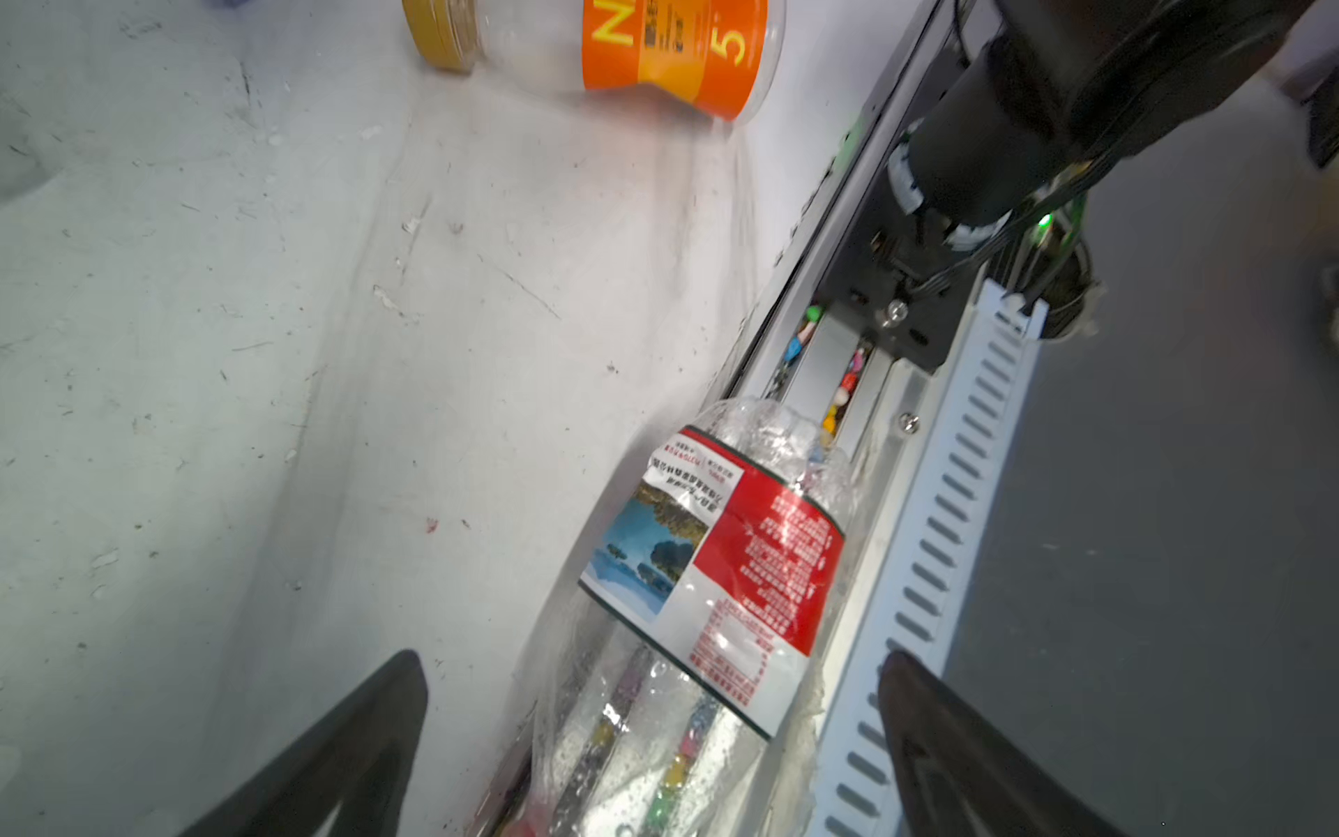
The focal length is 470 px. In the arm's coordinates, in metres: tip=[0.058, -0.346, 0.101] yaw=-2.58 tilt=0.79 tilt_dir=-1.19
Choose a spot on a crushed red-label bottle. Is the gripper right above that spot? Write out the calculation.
Crushed red-label bottle: at (724, 566)
Where the gripper would land: (611, 633)
Gap right in the picture ≈ 0.029 m
Gap up in the picture ≈ 0.022 m
Picture right, in the arm's axes = (cos(yaw), sin(yaw)) = (cos(-2.58), sin(-2.58)) = (-0.846, -0.533)
Picture up, in the arm's axes = (-sin(yaw), cos(yaw)) = (0.533, -0.846)
Move = gap right × picture right + gap up × picture up = 0.029 × (-0.846, -0.533) + 0.022 × (0.533, -0.846) = (-0.013, -0.034) m
New position = tip + move = (0.058, -0.346) + (-0.013, -0.034) = (0.045, -0.380) m
Length of the move = √((-0.013)² + (-0.034)²) = 0.036 m
Lined up (within 0.02 m)? 0.036 ≥ 0.02, so no
